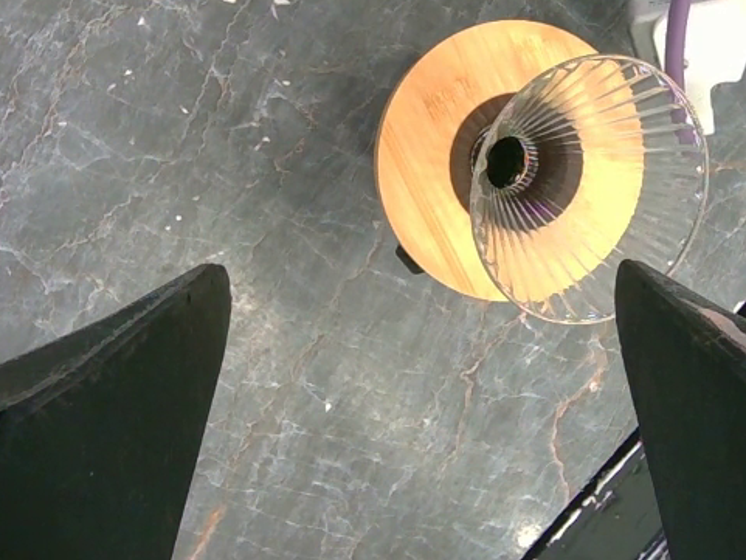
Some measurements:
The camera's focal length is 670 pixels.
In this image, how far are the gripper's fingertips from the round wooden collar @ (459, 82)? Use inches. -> 5.6 inches.
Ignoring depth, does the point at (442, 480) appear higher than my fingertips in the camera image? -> No.
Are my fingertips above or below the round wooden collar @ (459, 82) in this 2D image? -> Below.
